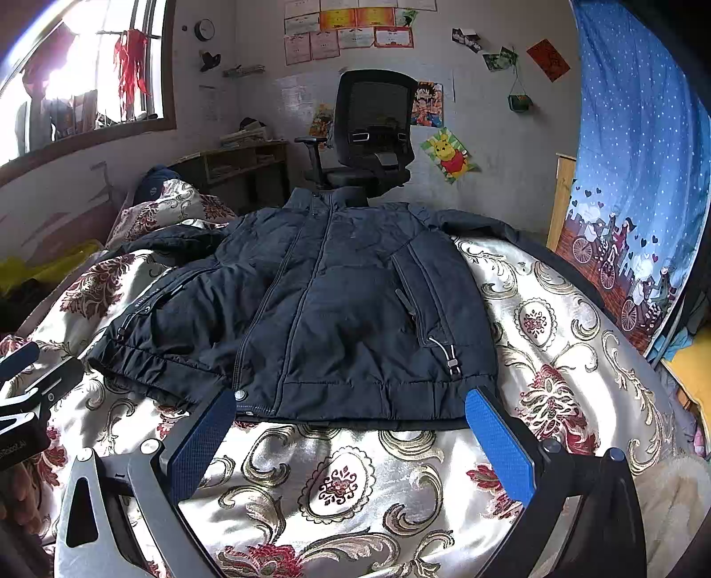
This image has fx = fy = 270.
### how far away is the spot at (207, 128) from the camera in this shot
approx. 132.0 centimetres

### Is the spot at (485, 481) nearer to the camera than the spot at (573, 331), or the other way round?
the spot at (485, 481)

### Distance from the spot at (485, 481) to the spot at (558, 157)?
approx. 154.5 centimetres

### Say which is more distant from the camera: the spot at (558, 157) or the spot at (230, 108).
the spot at (230, 108)

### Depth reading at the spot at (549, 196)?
approx. 160.9 centimetres

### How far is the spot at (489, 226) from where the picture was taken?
approx. 44.3 centimetres

